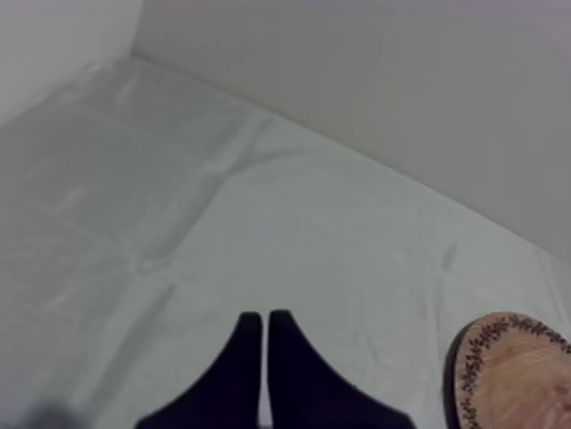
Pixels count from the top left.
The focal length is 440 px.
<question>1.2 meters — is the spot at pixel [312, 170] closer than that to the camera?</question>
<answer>yes</answer>
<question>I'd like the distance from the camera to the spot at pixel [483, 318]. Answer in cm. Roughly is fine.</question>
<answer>45 centimeters from the camera.</answer>
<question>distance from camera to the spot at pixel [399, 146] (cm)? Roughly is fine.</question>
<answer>Maybe 66 centimeters.</answer>
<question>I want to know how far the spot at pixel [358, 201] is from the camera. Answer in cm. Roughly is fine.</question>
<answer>Somewhere near 57 centimeters.</answer>
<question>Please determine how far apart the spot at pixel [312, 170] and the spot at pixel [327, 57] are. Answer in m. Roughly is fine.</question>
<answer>About 0.18 meters.</answer>
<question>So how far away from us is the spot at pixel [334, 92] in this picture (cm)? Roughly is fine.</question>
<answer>That's 64 centimeters.</answer>
